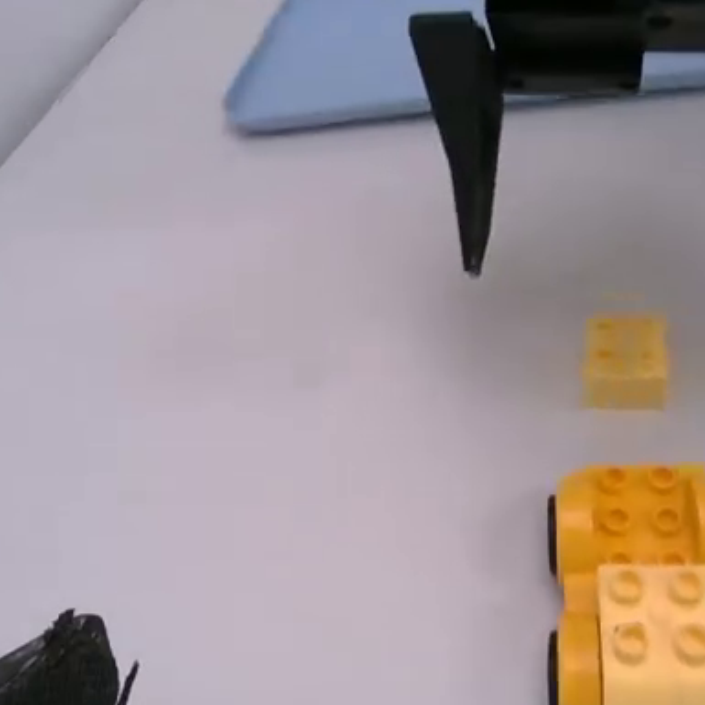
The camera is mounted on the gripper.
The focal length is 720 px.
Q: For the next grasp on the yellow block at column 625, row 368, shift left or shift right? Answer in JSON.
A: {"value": "right"}
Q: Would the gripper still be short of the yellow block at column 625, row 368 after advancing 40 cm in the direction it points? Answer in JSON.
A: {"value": false}
